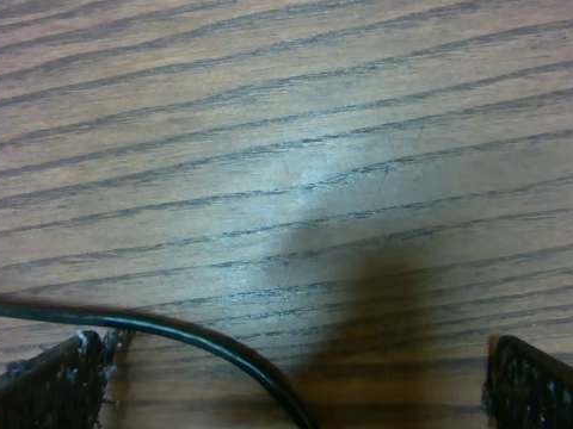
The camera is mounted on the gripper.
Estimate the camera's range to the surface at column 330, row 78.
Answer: 10.8 cm
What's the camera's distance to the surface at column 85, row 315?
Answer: 10.9 cm
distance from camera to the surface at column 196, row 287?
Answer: 10.7 cm
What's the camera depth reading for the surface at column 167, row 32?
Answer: 11.4 cm
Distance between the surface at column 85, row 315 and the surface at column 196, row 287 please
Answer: 3.2 cm
